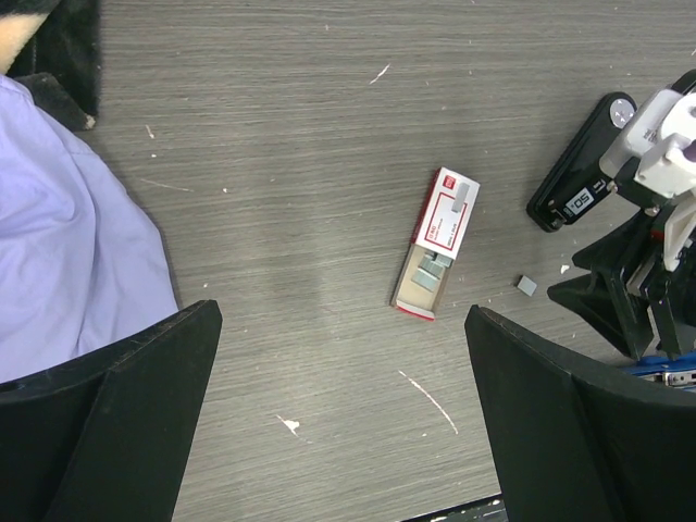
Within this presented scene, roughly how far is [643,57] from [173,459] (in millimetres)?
523

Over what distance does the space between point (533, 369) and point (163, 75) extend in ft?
1.062

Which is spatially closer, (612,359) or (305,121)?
(305,121)

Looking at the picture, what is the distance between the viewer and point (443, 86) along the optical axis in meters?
0.366

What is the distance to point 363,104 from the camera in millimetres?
349

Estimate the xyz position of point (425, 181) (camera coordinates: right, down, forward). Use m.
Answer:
(0.065, -0.069, 0.361)

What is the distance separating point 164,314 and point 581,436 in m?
0.284

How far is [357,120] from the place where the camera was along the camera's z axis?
0.347 meters

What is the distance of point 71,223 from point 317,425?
22.7 centimetres

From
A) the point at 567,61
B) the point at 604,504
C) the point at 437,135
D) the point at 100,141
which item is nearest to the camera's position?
the point at 604,504

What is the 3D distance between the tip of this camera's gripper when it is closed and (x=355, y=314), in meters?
0.198

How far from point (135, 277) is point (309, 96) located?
7.46 inches

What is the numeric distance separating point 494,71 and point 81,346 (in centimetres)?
39.2

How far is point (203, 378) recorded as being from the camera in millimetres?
133

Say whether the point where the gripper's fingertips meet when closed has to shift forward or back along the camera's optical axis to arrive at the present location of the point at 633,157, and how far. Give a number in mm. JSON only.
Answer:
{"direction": "forward", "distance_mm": 44}

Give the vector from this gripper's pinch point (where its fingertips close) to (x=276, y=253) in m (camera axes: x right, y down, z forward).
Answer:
(-0.053, -0.024, 0.182)

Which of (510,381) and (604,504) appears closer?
(604,504)

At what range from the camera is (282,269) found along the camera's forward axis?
1.089 feet

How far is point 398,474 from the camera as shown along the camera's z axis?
354mm

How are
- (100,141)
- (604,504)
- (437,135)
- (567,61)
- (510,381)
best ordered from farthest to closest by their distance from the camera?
(567,61) → (437,135) → (100,141) → (510,381) → (604,504)

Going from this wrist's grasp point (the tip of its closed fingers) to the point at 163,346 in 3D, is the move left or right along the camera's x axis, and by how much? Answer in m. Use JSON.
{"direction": "left", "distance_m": 0.043}

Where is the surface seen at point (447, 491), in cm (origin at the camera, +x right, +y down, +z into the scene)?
(8.5, 19.6, 36.4)

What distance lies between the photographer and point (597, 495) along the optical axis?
74mm

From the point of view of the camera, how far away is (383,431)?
1.150 ft

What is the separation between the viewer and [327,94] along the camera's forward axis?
1.121 ft

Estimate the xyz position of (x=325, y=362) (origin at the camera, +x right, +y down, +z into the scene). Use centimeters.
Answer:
(-1.8, 7.9, 34.0)

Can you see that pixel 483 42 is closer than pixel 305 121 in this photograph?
No
